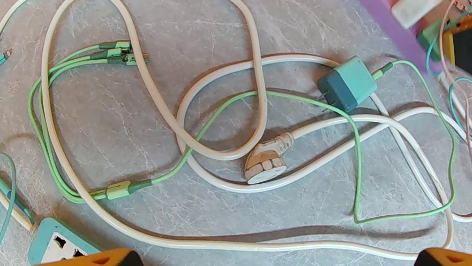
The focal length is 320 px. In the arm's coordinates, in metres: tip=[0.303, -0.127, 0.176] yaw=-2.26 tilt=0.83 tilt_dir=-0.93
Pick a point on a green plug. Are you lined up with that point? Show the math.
Green plug: at (430, 34)
Going straight down, the gripper lands at: (202, 228)
Gap right in the image ≈ 0.244 m
Gap up in the image ≈ 0.205 m
Image right, in the arm's axes = (cos(yaw), sin(yaw)) = (cos(-2.26), sin(-2.26)) = (-0.636, -0.772)
Image up, in the arm's axes = (-sin(yaw), cos(yaw)) = (0.772, -0.636)
Move = gap right × image right + gap up × image up = 0.244 × (-0.636, -0.772) + 0.205 × (0.772, -0.636) = (0.003, -0.319) m
Goal = tip + move = (0.303, -0.127) + (0.003, -0.319) = (0.306, -0.446) m
Length of the move = √(0.003² + (-0.319)²) = 0.319 m
Lined up (within 0.02 m)? 0.319 ≥ 0.02, so no
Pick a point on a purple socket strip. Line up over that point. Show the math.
Purple socket strip: at (382, 0)
Going straight down, the gripper lands at: (202, 228)
Gap right in the image ≈ 0.191 m
Gap up in the image ≈ 0.249 m
Image right, in the arm's axes = (cos(yaw), sin(yaw)) = (cos(-2.26), sin(-2.26)) = (-0.636, -0.772)
Image up, in the arm's axes = (-sin(yaw), cos(yaw)) = (0.772, -0.636)
Move = gap right × image right + gap up × image up = 0.191 × (-0.636, -0.772) + 0.249 × (0.772, -0.636) = (0.071, -0.306) m
Goal = tip + move = (0.303, -0.127) + (0.071, -0.306) = (0.374, -0.433) m
Length of the move = √(0.071² + (-0.306)²) = 0.314 m
Lined up to begin with (within 0.02 m)? 0.314 ≥ 0.02, so no
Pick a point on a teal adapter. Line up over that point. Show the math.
Teal adapter: at (347, 89)
Going straight down, the gripper lands at: (202, 228)
Gap right in the image ≈ 0.125 m
Gap up in the image ≈ 0.125 m
Image right, in the arm's axes = (cos(yaw), sin(yaw)) = (cos(-2.26), sin(-2.26)) = (-0.636, -0.772)
Image up, in the arm's axes = (-sin(yaw), cos(yaw)) = (0.772, -0.636)
Move = gap right × image right + gap up × image up = 0.125 × (-0.636, -0.772) + 0.125 × (0.772, -0.636) = (0.017, -0.176) m
Goal = tip + move = (0.303, -0.127) + (0.017, -0.176) = (0.320, -0.303) m
Length of the move = √(0.017² + (-0.176)²) = 0.177 m
Lined up to begin with (within 0.02 m)? 0.177 ≥ 0.02, so no
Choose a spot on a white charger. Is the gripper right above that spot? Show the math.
White charger: at (419, 2)
Going straight down, the gripper lands at: (202, 228)
Gap right in the image ≈ 0.213 m
Gap up in the image ≈ 0.227 m
Image right, in the arm's axes = (cos(yaw), sin(yaw)) = (cos(-2.26), sin(-2.26)) = (-0.636, -0.772)
Image up, in the arm's axes = (-sin(yaw), cos(yaw)) = (0.772, -0.636)
Move = gap right × image right + gap up × image up = 0.213 × (-0.636, -0.772) + 0.227 × (0.772, -0.636) = (0.040, -0.309) m
Goal = tip + move = (0.303, -0.127) + (0.040, -0.309) = (0.343, -0.436) m
Length of the move = √(0.040² + (-0.309)²) = 0.312 m
Lined up (within 0.02 m)? 0.312 ≥ 0.02, so no
